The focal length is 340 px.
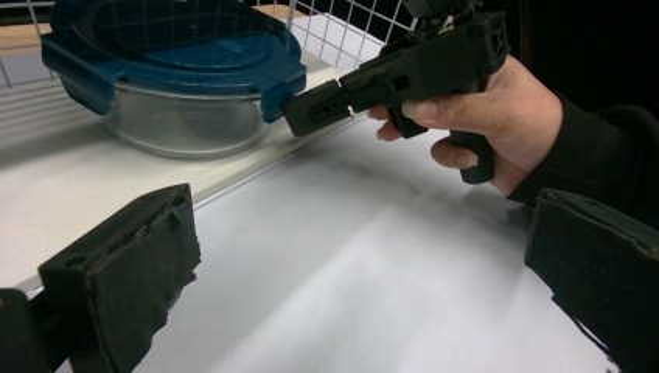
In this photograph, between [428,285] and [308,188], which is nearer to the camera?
[428,285]

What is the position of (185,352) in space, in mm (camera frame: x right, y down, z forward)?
(-69, 79, 160)

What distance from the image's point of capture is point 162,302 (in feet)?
0.24

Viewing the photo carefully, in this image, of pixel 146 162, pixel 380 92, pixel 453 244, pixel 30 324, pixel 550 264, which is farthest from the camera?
pixel 453 244

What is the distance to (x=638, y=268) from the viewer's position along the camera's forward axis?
0.06 meters

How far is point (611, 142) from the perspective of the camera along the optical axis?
0.20 m

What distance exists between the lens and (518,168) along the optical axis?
0.737 ft

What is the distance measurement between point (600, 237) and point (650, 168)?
0.19m

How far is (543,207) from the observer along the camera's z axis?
0.268 feet

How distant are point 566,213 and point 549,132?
15.2 cm

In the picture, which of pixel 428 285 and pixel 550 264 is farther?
pixel 428 285

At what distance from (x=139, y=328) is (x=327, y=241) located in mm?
168

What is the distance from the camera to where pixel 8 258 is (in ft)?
0.51

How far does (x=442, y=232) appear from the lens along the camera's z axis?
266 mm

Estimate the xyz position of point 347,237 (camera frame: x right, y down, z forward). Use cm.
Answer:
(1.2, 3.5, 23.7)

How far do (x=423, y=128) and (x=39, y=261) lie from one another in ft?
0.72

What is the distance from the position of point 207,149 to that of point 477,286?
0.693 feet

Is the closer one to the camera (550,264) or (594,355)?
(550,264)

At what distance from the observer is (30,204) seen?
0.581 ft

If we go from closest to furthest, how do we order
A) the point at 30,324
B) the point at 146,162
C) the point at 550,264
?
the point at 30,324 < the point at 550,264 < the point at 146,162

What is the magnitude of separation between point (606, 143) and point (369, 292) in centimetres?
17.2

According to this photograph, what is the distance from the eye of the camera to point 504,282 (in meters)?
0.24

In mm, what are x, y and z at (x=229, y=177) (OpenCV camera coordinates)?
(-69, -6, 233)
